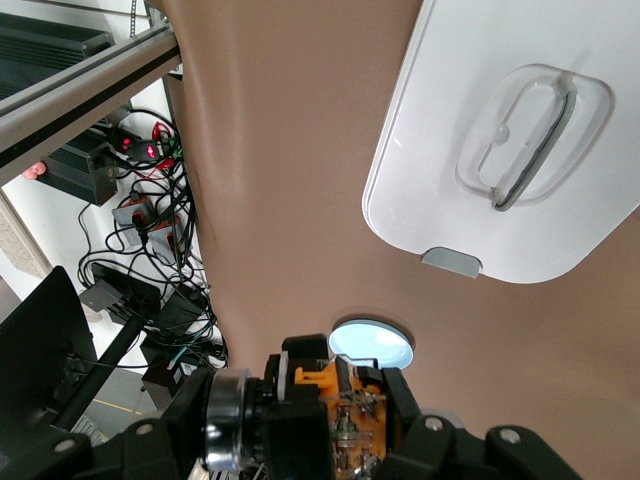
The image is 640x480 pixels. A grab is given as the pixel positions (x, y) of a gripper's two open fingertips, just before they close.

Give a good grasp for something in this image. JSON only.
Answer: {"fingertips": [[505, 141], [557, 153]]}

